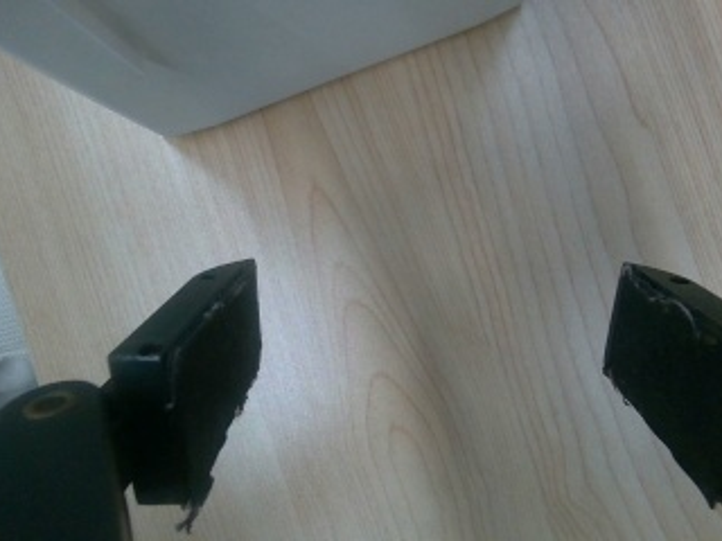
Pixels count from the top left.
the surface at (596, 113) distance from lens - 18.5 cm.
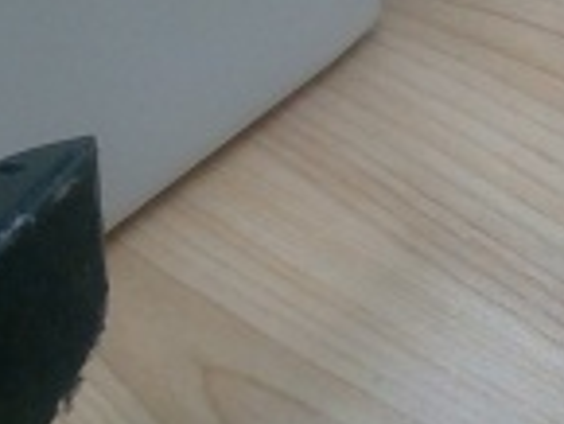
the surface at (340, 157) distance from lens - 19.3 cm.
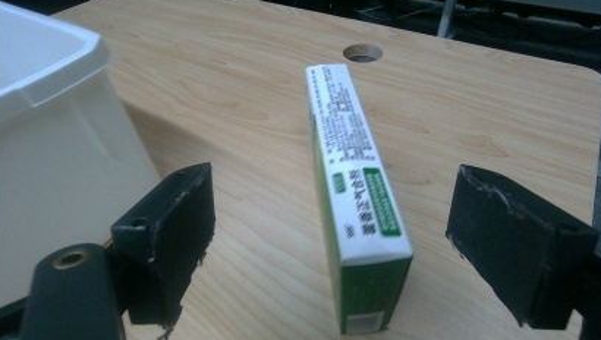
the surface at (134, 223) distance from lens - 6.3 cm.
